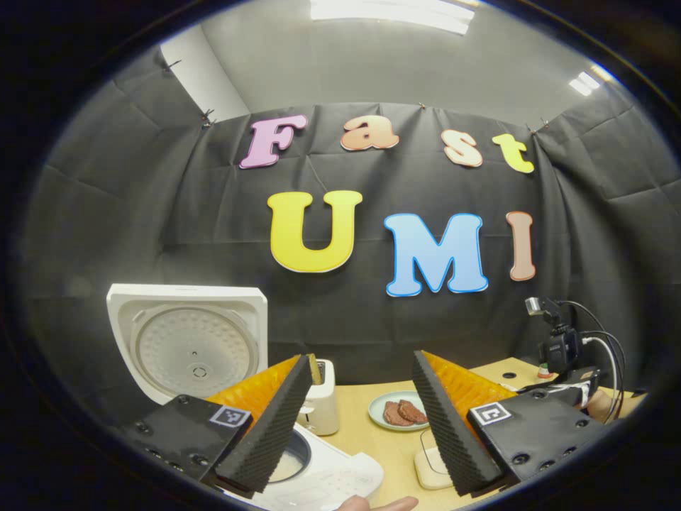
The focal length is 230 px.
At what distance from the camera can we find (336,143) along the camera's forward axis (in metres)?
0.881

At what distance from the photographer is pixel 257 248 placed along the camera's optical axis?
2.605 ft

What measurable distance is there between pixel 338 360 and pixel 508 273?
29.92 inches

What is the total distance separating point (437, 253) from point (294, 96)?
2.530 m

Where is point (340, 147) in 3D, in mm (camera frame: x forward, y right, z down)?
(876, -5, -528)

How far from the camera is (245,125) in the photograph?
3.057 ft

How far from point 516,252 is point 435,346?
54.2 cm

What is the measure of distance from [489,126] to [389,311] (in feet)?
4.045

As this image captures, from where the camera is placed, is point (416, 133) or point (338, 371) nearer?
point (338, 371)

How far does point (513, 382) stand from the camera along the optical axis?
0.493 m

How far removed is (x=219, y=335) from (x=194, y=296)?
88 mm

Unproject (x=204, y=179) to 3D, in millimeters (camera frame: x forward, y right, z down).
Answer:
(854, -629, -395)

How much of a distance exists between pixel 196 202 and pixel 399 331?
100.8 cm

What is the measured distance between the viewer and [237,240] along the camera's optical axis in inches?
31.49

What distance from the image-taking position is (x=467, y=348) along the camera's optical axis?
696mm

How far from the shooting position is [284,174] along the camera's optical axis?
33.76 inches

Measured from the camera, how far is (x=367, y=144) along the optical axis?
2.850 ft

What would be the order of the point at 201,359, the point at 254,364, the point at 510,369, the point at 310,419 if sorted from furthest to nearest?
1. the point at 510,369
2. the point at 310,419
3. the point at 254,364
4. the point at 201,359

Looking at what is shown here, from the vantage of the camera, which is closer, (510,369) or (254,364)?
(254,364)

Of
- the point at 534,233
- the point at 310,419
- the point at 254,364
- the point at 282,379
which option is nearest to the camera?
the point at 282,379

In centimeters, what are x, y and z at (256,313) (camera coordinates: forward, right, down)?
(33.5, -13.6, 10.4)

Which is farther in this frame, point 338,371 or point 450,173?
point 450,173

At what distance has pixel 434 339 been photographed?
71.3 cm
